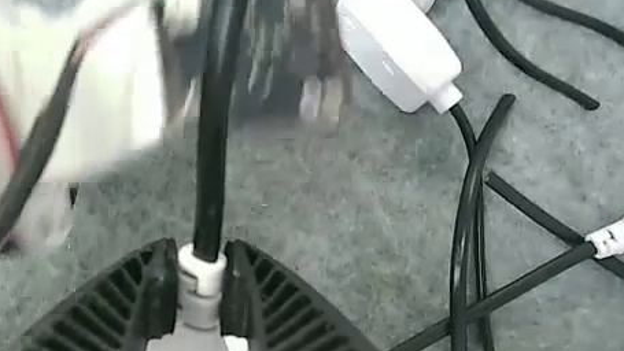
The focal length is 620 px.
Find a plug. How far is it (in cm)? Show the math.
Location: (391, 40)
Endpoints: (366, 76), (430, 22)
Apparent size = sqrt((430 - 366)**2 + (76 - 22)**2) = 84 px
True size ~ 3.2 cm
Depth = focal length * true size / apparent size = 620 * 3.2 / 84 = 23.6 cm
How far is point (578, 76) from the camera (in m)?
0.25
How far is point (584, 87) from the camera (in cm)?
24.8
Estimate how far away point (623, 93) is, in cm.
24.7
